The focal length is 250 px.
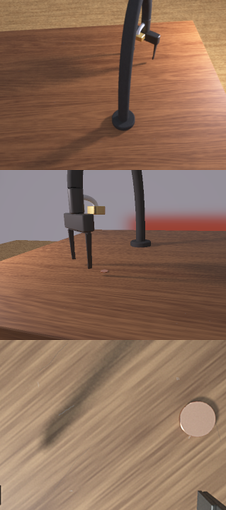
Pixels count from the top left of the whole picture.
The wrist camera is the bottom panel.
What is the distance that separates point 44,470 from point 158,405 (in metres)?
0.080

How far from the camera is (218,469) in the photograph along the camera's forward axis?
159 mm

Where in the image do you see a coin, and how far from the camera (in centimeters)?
(197, 419), 15.2 centimeters

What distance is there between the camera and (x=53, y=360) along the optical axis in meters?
0.146

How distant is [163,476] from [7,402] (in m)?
0.105

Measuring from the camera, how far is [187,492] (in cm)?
16.0

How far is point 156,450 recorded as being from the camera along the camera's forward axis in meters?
0.155

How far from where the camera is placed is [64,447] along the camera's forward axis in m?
0.153

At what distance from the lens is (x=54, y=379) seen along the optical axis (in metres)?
0.147

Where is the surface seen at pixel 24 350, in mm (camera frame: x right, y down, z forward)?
(-53, -44, 144)

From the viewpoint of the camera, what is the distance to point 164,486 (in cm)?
15.8

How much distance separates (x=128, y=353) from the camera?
14.7 cm

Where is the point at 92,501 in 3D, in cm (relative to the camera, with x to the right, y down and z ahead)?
(-1.3, 4.7, 15.8)
